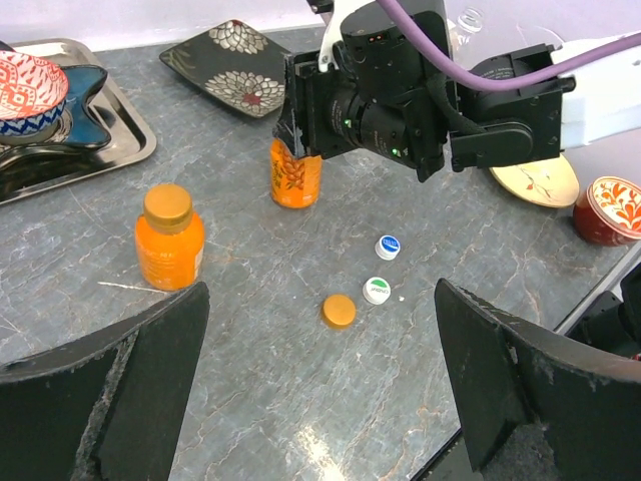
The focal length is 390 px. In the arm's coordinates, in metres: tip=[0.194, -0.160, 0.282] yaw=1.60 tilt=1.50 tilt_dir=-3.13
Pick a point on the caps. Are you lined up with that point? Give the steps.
Caps: pixel (339, 311)
Where the gripper would land if lowered straight down: (247, 427)
Error right in the picture ≈ 0.089 m
Error up in the picture ≈ 0.124 m
Picture right, in the arm's axes = (cos(yaw), sin(yaw)) = (cos(1.60), sin(1.60)) = (-0.029, 1.000)
Picture up, in the arm's axes = (-sin(yaw), cos(yaw)) = (-1.000, -0.029)
Move = error right × picture right + error up × picture up = 0.089 × (-0.029, 1.000) + 0.124 × (-1.000, -0.029) = (-0.127, 0.085) m
New position = tip + move = (0.194, -0.160) + (-0.127, 0.085) = (0.067, -0.075) m
Distance to move = √((-0.127)² + 0.085²) = 0.153 m
Lined up (within 0.02 m)? 0.153 ≥ 0.02, so no
